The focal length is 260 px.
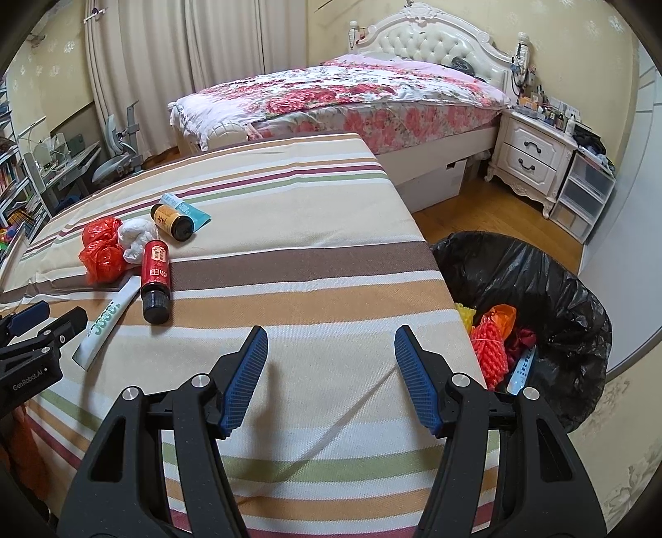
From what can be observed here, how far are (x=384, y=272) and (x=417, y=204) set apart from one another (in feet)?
3.760

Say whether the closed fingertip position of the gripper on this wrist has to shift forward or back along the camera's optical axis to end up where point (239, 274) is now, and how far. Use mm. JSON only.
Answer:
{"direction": "forward", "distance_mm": 39}

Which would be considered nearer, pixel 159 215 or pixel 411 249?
pixel 411 249

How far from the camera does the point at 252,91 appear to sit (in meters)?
0.792

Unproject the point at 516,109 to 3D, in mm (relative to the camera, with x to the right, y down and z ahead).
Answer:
(1181, -1004, 1070)

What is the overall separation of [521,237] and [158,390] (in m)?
1.513

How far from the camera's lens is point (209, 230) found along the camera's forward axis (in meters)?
0.206

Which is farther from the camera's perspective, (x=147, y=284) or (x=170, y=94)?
(x=170, y=94)

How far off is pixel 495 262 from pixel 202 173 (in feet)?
1.350

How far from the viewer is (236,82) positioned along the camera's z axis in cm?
132.4

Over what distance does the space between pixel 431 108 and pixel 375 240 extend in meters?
0.917

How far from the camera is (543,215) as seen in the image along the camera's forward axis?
122.0 centimetres

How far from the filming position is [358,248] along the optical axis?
0.588 feet

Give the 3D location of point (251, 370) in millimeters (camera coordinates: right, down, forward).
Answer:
(-32, 41, 92)

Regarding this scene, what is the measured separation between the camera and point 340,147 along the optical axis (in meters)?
0.309

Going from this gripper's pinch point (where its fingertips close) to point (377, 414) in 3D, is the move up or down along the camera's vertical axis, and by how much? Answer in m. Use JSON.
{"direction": "down", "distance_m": 0.033}

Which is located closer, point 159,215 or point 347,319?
point 347,319

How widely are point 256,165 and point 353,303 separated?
22.7cm

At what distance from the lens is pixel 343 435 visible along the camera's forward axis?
0.099 metres

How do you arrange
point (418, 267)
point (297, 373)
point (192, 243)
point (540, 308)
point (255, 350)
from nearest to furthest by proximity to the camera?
point (255, 350) < point (297, 373) < point (418, 267) < point (192, 243) < point (540, 308)

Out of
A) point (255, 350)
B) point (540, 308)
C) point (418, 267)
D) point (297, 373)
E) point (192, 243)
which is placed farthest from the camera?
point (540, 308)

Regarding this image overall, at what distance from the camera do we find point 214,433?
5.8 centimetres

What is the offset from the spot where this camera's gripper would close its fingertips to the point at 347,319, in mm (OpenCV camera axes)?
(8, -7, 12)

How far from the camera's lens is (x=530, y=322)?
0.876ft

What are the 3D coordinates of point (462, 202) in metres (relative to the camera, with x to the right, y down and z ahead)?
(0.746, -0.366, 1.291)

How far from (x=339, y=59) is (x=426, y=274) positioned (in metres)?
2.531

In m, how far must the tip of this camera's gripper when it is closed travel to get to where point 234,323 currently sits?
0.061
